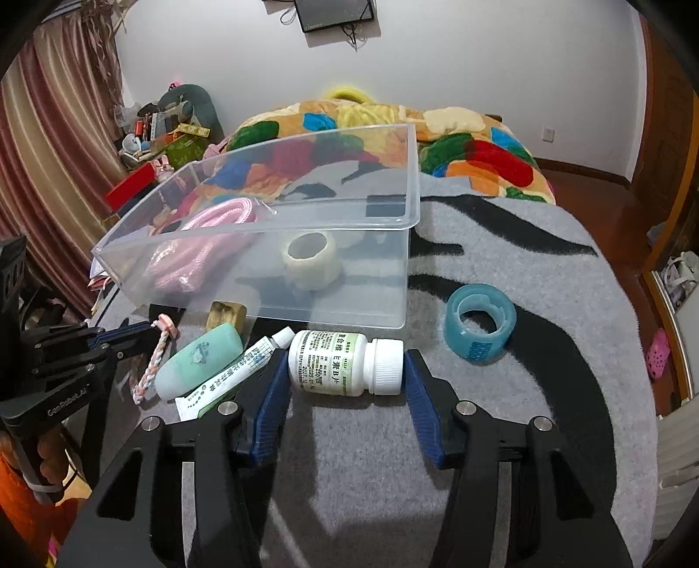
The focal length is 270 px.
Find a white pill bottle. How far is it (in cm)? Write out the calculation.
Position in the image: (326, 361)
Opposite edges: (343, 395), (348, 333)
Apparent size = √((348 − 343)² + (395 − 333)²) = 62 px
Real size ≈ 2.8 cm
Distance = focal length × real size / apparent size = 270 × 2.8 / 62 = 12.2 cm
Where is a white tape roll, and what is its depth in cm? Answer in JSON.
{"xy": [311, 261], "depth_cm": 12.0}
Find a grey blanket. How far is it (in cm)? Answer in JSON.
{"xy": [358, 496], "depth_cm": 9.1}
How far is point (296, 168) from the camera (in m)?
0.244
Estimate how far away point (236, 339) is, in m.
0.135
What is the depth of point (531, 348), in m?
0.117
